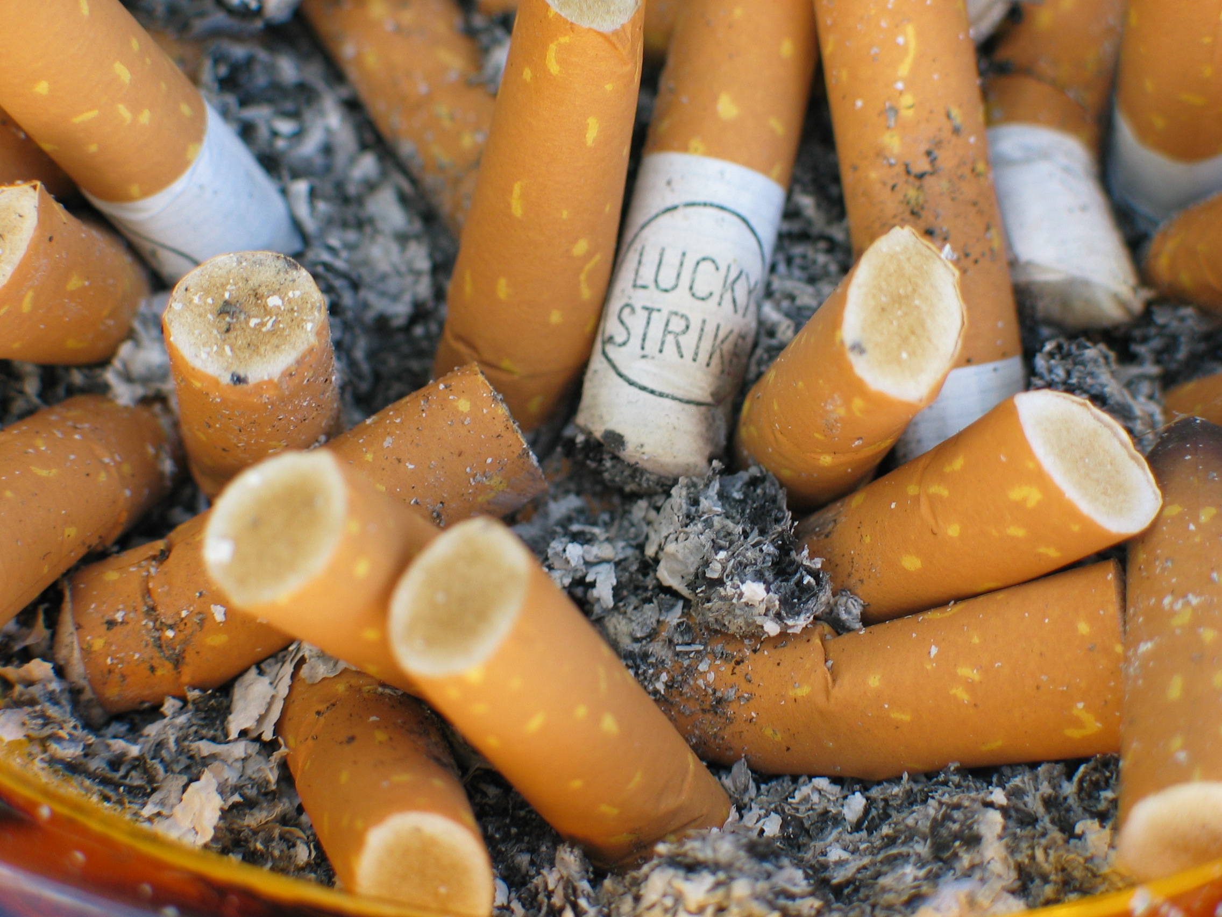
Width across the cigarette butt at x=922, y=685, please. Tell me briefly.
7 millimeters or so.
Estimate the camera's range to the tan filter end at x=1090, y=460. Tell me briefly.
About 49 millimeters.
